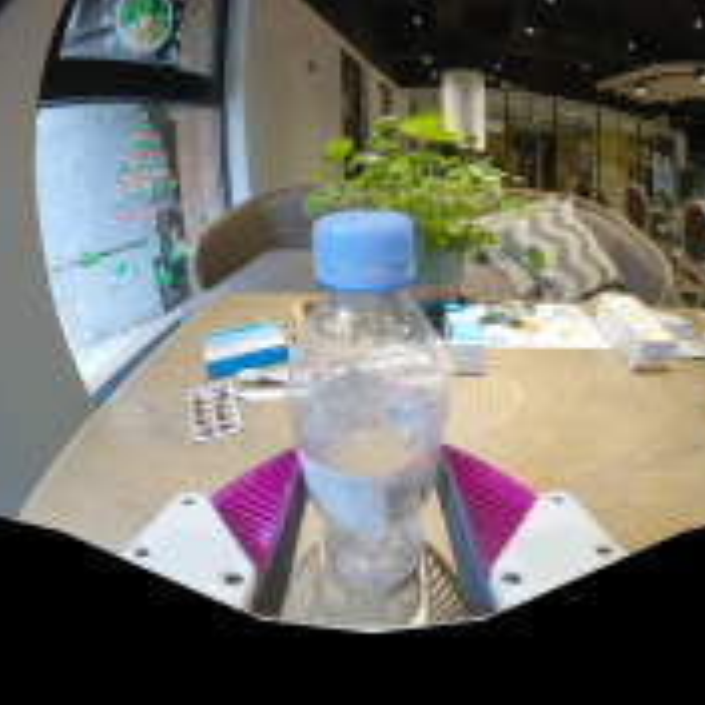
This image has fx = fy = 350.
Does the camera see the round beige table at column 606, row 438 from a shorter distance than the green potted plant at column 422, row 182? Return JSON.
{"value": true}
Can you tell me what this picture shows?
A gripper with purple fingers is around a clear bottle on a wooden table with boxes and a pill pack, with a leafy plant and a cushioned seat behind.
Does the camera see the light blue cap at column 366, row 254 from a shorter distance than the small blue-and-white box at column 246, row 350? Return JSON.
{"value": true}
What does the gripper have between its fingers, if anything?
A clear plastic bottle
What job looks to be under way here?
The gripper seems to be picking up or setting down an item on the table.
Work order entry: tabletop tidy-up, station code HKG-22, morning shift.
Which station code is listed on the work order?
HKG-22
